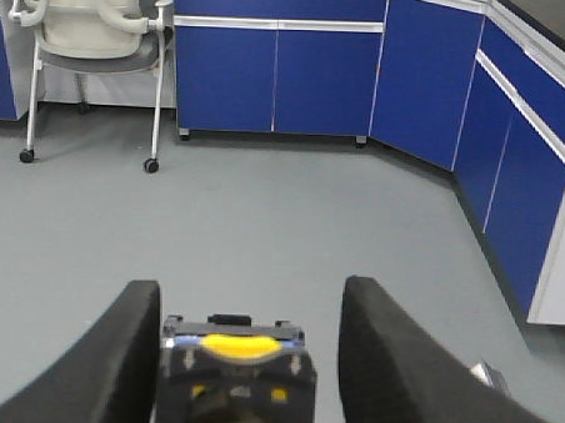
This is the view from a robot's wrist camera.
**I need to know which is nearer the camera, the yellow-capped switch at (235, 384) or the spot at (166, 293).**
yellow-capped switch at (235, 384)

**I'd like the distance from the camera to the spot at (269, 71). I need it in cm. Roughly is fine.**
239

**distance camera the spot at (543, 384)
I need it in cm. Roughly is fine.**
155

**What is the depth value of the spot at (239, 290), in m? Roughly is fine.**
1.77

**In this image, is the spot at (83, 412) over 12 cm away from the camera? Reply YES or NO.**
NO

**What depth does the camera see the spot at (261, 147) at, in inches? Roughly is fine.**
101

